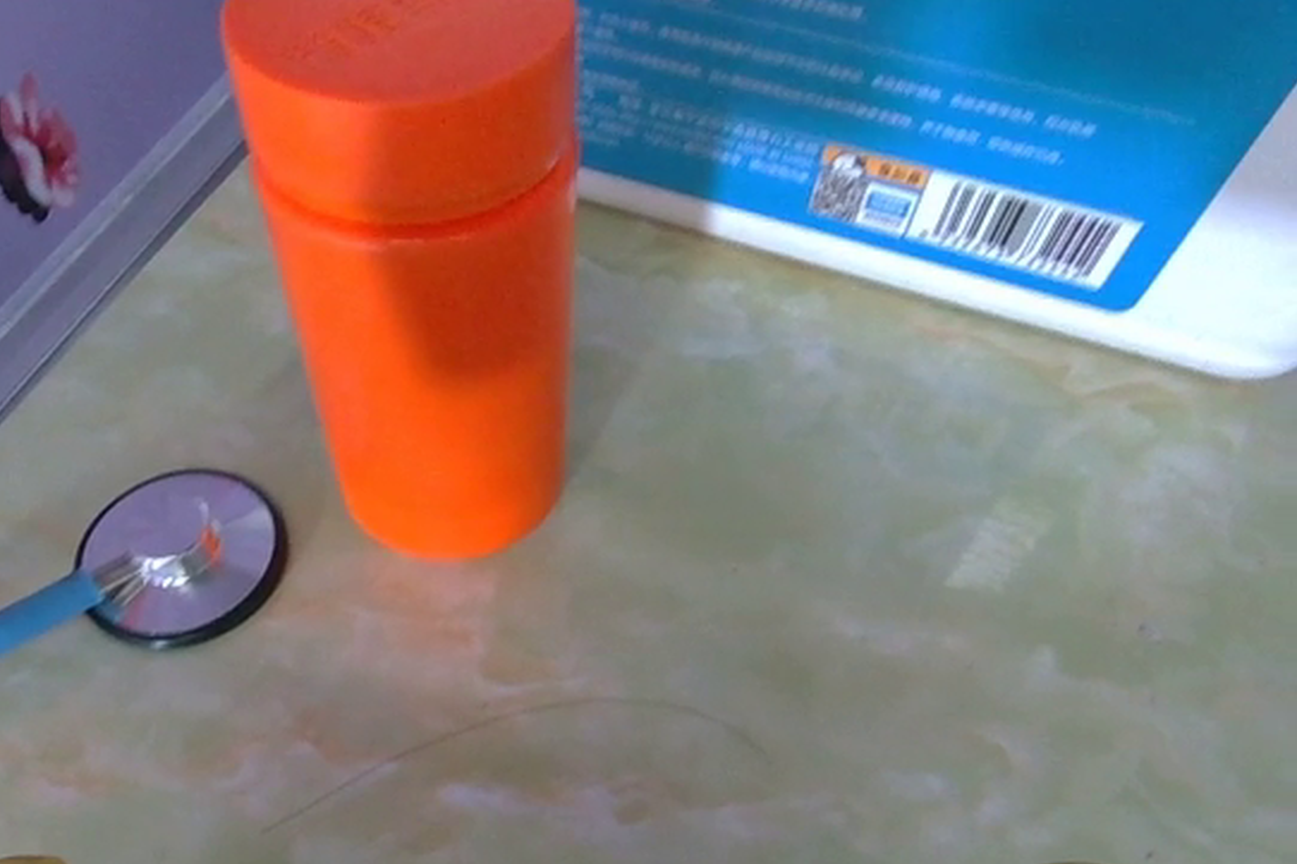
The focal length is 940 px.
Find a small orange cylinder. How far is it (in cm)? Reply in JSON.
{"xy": [405, 108], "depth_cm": 12.1}
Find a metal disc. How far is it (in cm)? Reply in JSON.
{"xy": [166, 515], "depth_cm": 20.4}
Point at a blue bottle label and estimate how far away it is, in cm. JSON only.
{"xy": [1039, 137], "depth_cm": 20.4}
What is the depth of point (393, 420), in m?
0.171
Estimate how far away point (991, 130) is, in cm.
20.7
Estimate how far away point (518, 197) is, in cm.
13.9
